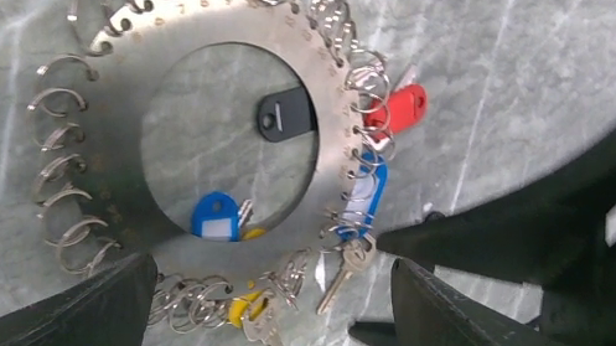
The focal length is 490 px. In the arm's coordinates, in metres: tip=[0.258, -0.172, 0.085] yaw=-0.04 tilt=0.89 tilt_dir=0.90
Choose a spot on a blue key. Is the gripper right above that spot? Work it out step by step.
Blue key: pixel (215, 216)
Going straight down, the gripper lands at: (175, 219)
Gap right in the picture ~ 0.018 m
Gap up in the picture ~ 0.000 m
Picture right, in the arm's axes = (cos(yaw), sin(yaw)) = (cos(-0.04), sin(-0.04)) = (0.999, -0.040)
Picture up, in the arm's axes = (-sin(yaw), cos(yaw)) = (0.040, 0.999)
Move = gap right * picture right + gap up * picture up = 0.018 * (0.999, -0.040) + 0.000 * (0.040, 0.999) = (0.018, -0.001) m
New position = tip + move = (0.258, -0.172) + (0.018, -0.001) = (0.276, -0.173) m
Length of the move = sqrt(0.018**2 + (-0.001)**2) = 0.018 m
Lined up (within 0.02 m)? 0.018 < 0.02, so yes
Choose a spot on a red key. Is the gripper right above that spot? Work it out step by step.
Red key: pixel (408, 102)
Going straight down, the gripper lands at: (175, 219)
Gap right in the picture ~ 0.136 m
Gap up in the picture ~ 0.051 m
Picture right, in the arm's axes = (cos(yaw), sin(yaw)) = (cos(-0.04), sin(-0.04)) = (0.999, -0.040)
Picture up, in the arm's axes = (-sin(yaw), cos(yaw)) = (0.040, 0.999)
Move = gap right * picture right + gap up * picture up = 0.136 * (0.999, -0.040) + 0.051 * (0.040, 0.999) = (0.138, 0.046) m
New position = tip + move = (0.258, -0.172) + (0.138, 0.046) = (0.396, -0.126) m
Length of the move = sqrt(0.138**2 + 0.046**2) = 0.145 m
Lined up (within 0.02 m)? 0.145 >= 0.02, so no
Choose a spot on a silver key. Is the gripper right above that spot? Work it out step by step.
Silver key: pixel (262, 329)
Going straight down, the gripper lands at: (175, 219)
Gap right in the picture ~ 0.045 m
Gap up in the picture ~ -0.063 m
Picture right, in the arm's axes = (cos(yaw), sin(yaw)) = (cos(-0.04), sin(-0.04)) = (0.999, -0.040)
Picture up, in the arm's axes = (-sin(yaw), cos(yaw)) = (0.040, 0.999)
Move = gap right * picture right + gap up * picture up = 0.045 * (0.999, -0.040) + (-0.063) * (0.040, 0.999) = (0.042, -0.065) m
New position = tip + move = (0.258, -0.172) + (0.042, -0.065) = (0.300, -0.237) m
Length of the move = sqrt(0.042**2 + (-0.065)**2) = 0.077 m
Lined up (within 0.02 m)? 0.077 >= 0.02, so no
